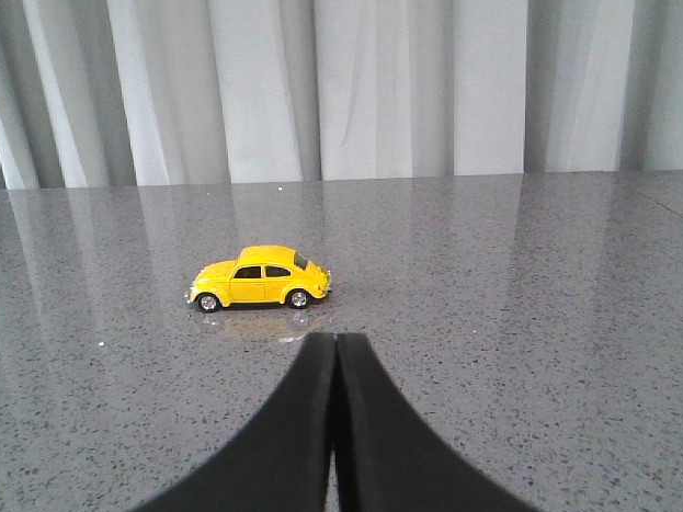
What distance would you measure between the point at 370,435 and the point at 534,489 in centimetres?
20.3

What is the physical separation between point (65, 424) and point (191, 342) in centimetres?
9.2

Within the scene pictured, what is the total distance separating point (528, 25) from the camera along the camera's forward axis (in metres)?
0.67

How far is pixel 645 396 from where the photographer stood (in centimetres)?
30.2

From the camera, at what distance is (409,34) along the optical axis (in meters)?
0.66

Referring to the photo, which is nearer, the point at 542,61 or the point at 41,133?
the point at 542,61

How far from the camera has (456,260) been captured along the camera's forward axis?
477 millimetres

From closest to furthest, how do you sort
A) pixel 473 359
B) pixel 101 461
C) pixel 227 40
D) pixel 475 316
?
pixel 101 461
pixel 473 359
pixel 475 316
pixel 227 40

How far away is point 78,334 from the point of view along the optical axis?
0.38m

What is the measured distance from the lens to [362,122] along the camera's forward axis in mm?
700

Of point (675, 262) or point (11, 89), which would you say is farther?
point (11, 89)

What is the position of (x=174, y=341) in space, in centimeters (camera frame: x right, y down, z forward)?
(-11.3, 5.8, 36.9)

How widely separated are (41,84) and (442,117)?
1.747 feet

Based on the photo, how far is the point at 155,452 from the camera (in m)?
0.27

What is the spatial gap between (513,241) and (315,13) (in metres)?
0.37

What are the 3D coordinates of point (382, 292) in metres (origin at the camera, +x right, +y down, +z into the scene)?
(0.032, 0.028, 0.426)

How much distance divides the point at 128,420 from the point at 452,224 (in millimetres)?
369

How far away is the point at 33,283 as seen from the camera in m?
0.46

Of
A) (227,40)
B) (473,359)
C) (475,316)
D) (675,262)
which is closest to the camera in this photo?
(473,359)

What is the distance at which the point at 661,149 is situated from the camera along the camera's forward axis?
0.72 metres

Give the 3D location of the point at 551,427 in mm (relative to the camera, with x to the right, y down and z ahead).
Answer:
(108, 87, 282)

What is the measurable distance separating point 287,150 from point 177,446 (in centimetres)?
50.1

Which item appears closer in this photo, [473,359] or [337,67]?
[473,359]
